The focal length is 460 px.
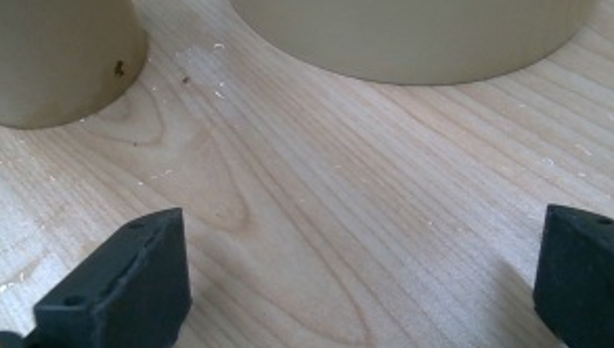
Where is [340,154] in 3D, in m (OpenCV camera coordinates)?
(0.009, -0.005, 0.121)

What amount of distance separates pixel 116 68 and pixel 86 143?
0.02 meters

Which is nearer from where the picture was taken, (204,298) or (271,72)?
(204,298)

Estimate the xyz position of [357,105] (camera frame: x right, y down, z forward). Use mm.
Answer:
(14, -19, 130)

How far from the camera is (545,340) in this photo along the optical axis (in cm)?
9.4

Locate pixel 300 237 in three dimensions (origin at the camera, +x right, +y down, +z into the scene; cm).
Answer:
(-0.1, 1.5, 10.9)

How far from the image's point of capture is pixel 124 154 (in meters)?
0.12

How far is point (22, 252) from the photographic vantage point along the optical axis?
0.11 m

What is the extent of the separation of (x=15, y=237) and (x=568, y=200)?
137mm

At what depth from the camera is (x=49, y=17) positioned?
0.11m

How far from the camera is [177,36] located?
0.15 meters

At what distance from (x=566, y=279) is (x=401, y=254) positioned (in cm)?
3.7

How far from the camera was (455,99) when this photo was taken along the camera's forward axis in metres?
0.13

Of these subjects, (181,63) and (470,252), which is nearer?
(470,252)

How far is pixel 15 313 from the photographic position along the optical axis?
0.10 meters

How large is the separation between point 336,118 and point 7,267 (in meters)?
0.09

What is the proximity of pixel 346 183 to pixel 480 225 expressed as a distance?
3.4cm

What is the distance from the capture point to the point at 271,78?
13.6 cm

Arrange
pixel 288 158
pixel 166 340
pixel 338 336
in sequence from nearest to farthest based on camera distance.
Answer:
pixel 166 340
pixel 338 336
pixel 288 158

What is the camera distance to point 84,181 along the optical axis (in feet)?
0.39

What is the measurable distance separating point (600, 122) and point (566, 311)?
70mm

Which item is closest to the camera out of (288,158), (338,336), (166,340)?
(166,340)

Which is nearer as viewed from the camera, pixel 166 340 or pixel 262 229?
pixel 166 340
